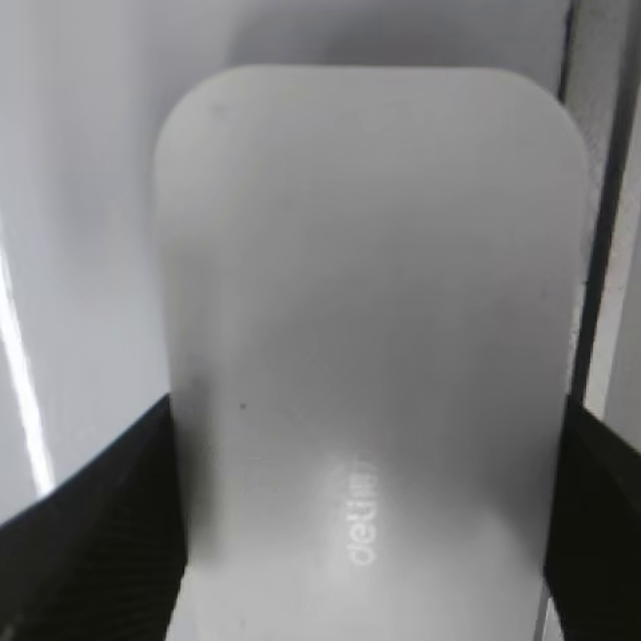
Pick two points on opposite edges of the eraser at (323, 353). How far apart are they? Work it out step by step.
Real size ≈ 5.9 cm
Edges: (170, 353), (568, 353)
Size in the image = 568 - 170 = 398 px
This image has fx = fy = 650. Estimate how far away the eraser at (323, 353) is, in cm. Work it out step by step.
Depth = focal length · real size / size in the image = 650 · 5.9 / 398 = 9.6 cm
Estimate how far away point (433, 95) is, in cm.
8.9
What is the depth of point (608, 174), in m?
0.129
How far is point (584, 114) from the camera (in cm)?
12.6
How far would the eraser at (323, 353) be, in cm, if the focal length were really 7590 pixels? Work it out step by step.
Depth = focal length · real size / size in the image = 7590 · 5.9 / 398 = 112.5 cm
